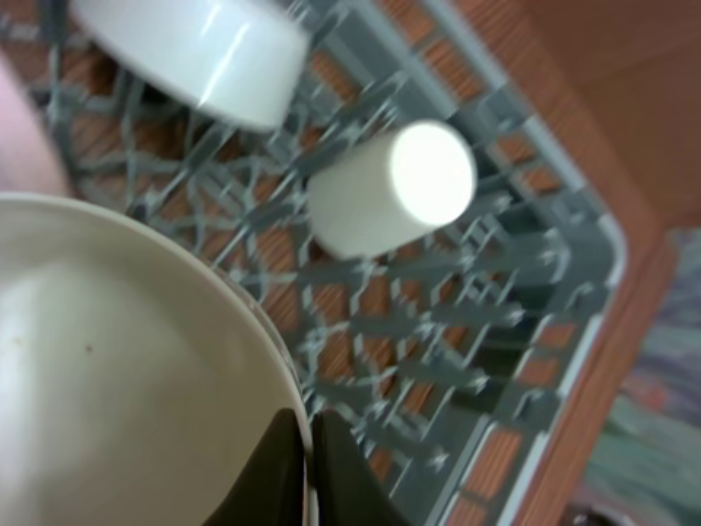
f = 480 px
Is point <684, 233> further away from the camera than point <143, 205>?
Yes.
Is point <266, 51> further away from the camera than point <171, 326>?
Yes.
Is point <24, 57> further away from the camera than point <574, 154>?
No.
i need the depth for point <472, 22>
The range from the camera to point <472, 22> is 45.6 cm.
